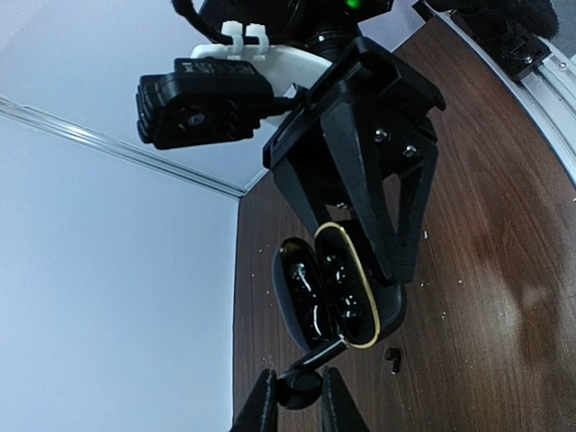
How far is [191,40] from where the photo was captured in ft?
1.690

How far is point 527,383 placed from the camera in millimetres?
195

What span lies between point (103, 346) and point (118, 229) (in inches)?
11.13

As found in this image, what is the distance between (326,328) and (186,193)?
79.1 centimetres

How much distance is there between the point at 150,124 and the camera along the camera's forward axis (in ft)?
0.332

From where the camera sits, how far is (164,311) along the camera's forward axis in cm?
63.5

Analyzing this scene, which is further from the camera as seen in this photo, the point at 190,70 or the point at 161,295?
the point at 161,295

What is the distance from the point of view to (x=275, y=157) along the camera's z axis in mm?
166

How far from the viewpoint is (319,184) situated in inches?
6.02

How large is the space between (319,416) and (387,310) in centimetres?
37.2

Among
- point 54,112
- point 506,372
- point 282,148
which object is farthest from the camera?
point 54,112

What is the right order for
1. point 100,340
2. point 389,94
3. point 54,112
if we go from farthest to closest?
point 54,112 → point 100,340 → point 389,94

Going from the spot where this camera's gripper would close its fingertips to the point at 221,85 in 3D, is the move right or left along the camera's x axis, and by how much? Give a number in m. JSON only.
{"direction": "left", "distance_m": 0.029}

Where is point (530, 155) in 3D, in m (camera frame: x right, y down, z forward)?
(0.253, -0.075, 0.253)

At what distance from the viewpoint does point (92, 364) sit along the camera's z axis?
0.480m

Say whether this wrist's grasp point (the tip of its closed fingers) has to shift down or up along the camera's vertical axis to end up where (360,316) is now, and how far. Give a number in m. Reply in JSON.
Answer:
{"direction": "up", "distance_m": 0.018}

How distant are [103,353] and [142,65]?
2.051 feet

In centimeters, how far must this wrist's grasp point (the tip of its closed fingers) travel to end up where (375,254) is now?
5.7

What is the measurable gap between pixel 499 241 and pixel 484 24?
279 mm

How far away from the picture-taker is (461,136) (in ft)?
1.105

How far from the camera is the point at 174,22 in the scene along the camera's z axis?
473 millimetres

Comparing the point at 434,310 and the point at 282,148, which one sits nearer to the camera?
the point at 282,148

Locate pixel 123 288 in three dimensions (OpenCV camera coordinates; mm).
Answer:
(-390, 143, 601)

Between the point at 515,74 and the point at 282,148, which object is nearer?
the point at 282,148

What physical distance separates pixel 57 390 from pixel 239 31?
2.216 ft

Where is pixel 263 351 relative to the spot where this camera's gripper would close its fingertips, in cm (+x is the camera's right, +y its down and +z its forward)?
(-6.5, 19.3, 46.1)

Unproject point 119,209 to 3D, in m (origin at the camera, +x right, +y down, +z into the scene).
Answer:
(-0.447, -0.040, 0.678)
